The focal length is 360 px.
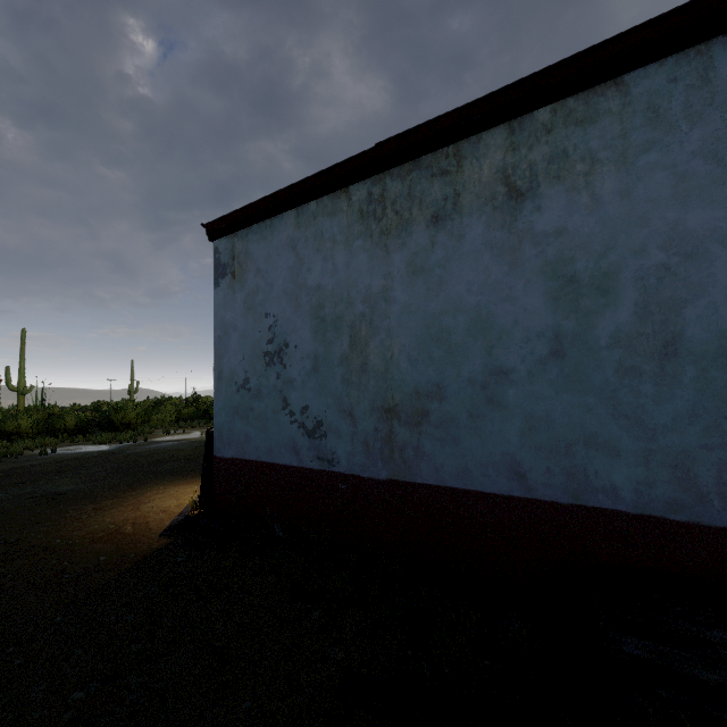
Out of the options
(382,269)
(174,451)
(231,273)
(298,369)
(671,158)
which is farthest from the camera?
(174,451)

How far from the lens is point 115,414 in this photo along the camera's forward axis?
2086 cm

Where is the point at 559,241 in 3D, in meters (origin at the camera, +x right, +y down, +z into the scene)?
(1.55, -0.96, 2.87)

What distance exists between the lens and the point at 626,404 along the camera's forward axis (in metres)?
2.59

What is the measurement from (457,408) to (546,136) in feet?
7.73

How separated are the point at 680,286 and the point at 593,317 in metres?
0.53

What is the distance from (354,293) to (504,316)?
1.60 m

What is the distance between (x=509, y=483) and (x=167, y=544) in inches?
155

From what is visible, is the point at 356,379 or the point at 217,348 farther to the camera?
the point at 217,348

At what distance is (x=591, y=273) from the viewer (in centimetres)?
274

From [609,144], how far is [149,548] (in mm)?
5920

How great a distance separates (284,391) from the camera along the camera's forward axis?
4500 millimetres

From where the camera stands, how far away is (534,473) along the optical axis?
9.52ft

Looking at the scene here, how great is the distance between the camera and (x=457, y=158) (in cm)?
337

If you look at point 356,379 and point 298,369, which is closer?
point 356,379

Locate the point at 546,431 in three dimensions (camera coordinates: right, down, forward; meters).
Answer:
(1.45, 0.53, 2.86)

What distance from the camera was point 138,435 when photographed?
21.8 meters

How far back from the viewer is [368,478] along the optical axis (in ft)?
12.4

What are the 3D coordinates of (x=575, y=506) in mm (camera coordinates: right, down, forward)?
(1596, 1074, 2738)

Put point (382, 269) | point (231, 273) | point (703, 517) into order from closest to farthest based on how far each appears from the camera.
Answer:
point (703, 517)
point (382, 269)
point (231, 273)

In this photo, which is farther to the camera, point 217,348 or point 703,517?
point 217,348

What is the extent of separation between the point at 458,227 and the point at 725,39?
1978 millimetres

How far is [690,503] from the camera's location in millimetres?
2381
